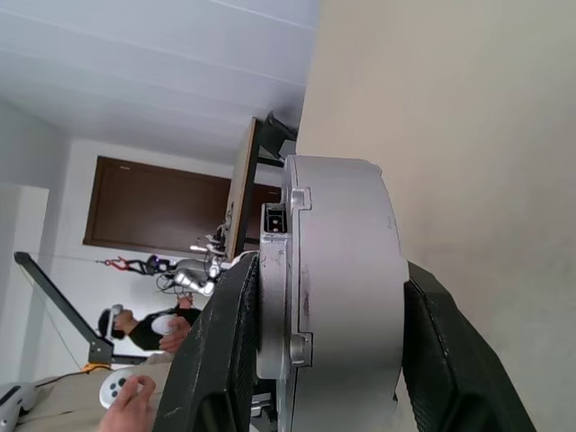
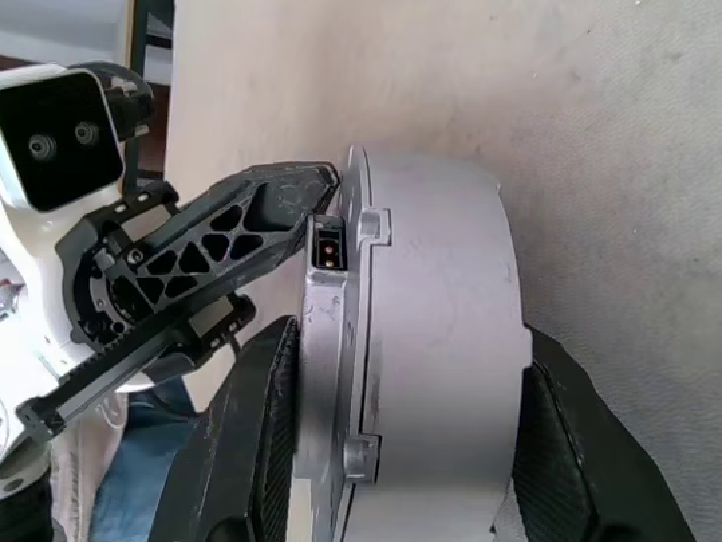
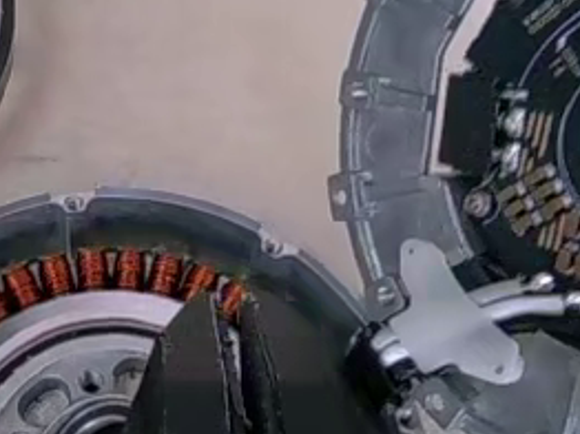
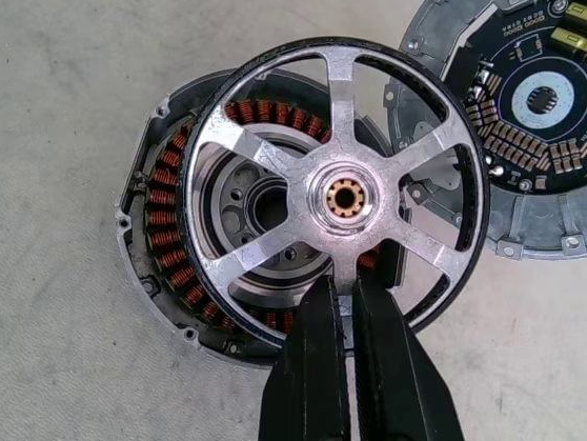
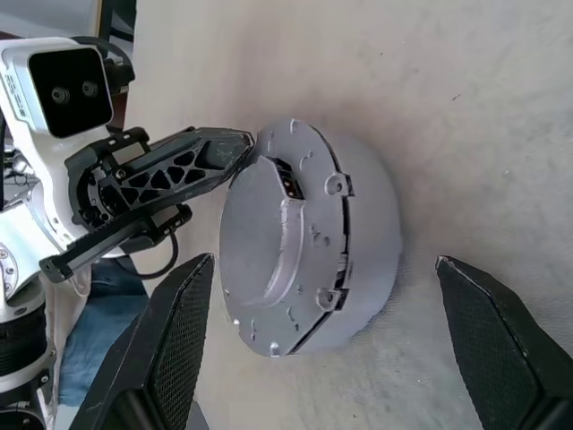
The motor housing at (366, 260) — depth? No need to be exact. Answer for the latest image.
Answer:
~11 centimeters
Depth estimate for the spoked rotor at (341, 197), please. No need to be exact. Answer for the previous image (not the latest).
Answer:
~9 centimeters
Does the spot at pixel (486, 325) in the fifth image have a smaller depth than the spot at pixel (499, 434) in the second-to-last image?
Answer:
yes
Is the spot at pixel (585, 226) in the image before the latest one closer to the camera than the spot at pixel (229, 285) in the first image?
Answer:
no
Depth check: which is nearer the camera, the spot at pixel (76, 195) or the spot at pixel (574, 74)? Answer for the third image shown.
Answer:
the spot at pixel (574, 74)
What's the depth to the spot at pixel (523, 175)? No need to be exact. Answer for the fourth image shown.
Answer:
~13 centimeters
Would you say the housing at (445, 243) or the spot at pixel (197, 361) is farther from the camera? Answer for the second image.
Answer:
the spot at pixel (197, 361)
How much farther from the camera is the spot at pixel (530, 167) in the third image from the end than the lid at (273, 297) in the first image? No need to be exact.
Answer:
4 centimeters
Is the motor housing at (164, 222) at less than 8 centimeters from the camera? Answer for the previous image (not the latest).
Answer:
no
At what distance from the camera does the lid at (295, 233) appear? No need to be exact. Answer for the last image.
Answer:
~12 centimeters
